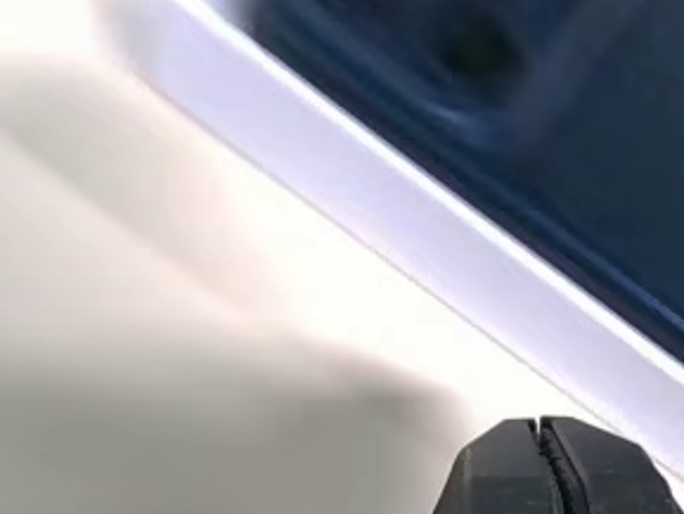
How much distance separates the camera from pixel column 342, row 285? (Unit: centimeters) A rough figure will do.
13 centimeters
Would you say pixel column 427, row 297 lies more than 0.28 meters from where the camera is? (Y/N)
N
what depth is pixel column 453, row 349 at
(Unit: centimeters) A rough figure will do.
13 centimeters
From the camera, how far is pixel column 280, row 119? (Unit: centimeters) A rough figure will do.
13 centimeters
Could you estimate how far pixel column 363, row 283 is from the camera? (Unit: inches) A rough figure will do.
5 inches
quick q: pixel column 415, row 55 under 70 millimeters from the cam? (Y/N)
N
